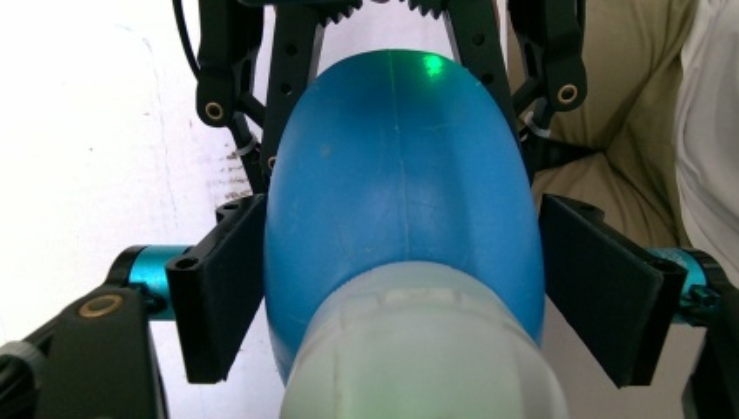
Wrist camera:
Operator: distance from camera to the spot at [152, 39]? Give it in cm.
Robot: 32.2 cm
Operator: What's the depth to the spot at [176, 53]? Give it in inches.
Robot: 12.7 in
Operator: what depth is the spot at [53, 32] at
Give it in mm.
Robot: 322 mm
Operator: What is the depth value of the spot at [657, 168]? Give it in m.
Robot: 0.407 m
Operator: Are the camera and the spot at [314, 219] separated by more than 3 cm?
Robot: yes
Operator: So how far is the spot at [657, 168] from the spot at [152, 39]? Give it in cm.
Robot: 51.6 cm
